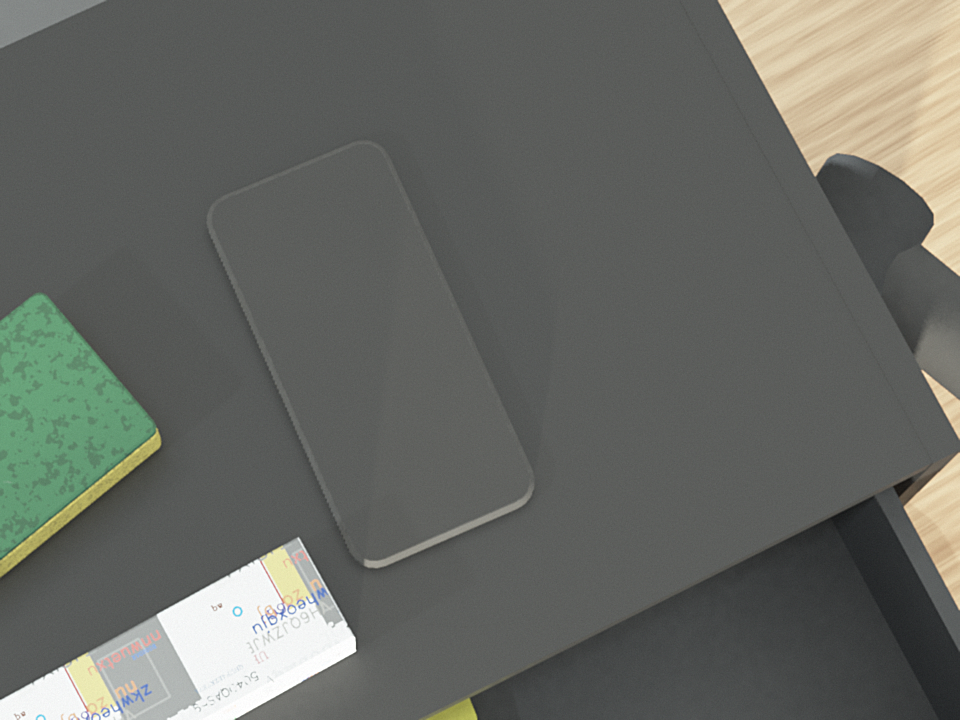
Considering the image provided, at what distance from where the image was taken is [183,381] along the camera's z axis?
106.7 centimetres

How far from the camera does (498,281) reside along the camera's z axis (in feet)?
3.54

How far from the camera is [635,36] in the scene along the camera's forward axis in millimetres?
1106

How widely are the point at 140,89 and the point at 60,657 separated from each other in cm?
22.6

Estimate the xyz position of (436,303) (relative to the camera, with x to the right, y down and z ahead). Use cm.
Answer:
(-1.7, -2.2, 106.9)

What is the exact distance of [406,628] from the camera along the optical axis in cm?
104.8

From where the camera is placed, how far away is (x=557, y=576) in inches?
41.50

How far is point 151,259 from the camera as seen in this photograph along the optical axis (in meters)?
1.08

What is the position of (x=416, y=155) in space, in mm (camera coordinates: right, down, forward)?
(-25, -80, 1091)

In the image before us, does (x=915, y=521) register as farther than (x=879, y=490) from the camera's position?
Yes

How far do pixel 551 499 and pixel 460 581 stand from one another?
47mm

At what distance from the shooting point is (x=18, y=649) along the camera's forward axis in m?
1.04

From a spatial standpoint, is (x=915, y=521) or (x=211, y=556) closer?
(x=211, y=556)

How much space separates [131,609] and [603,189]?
0.806 feet

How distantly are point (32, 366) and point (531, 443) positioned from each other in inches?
7.55

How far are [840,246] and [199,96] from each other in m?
0.26

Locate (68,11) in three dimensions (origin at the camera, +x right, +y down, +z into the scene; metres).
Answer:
(-0.361, -0.305, 2.429)

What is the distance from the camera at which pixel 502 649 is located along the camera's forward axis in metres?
1.05

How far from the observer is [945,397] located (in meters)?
1.76

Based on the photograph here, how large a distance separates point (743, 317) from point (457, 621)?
0.536ft
